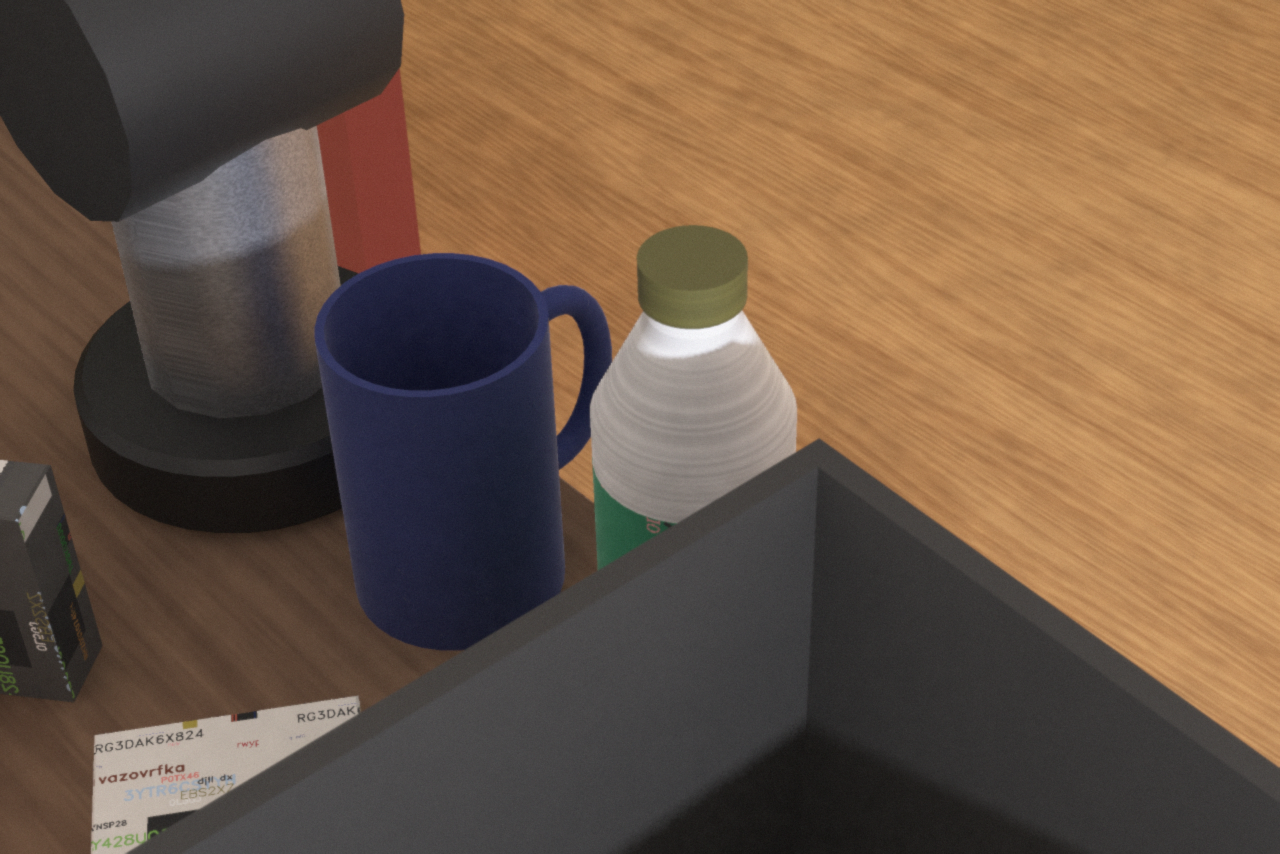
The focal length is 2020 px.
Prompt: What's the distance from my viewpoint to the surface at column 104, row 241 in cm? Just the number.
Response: 86.0

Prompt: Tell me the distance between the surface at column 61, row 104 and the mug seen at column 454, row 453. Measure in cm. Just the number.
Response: 16.3

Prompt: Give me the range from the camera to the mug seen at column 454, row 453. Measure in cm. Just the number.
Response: 61.9

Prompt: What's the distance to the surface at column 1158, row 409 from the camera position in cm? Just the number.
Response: 186.8

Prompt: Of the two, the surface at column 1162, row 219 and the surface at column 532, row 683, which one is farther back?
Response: surface at column 1162, row 219

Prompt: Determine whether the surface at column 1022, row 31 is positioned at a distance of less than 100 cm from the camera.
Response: nope

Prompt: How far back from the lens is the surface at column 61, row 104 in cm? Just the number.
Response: 62.4

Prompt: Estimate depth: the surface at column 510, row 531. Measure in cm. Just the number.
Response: 65.0

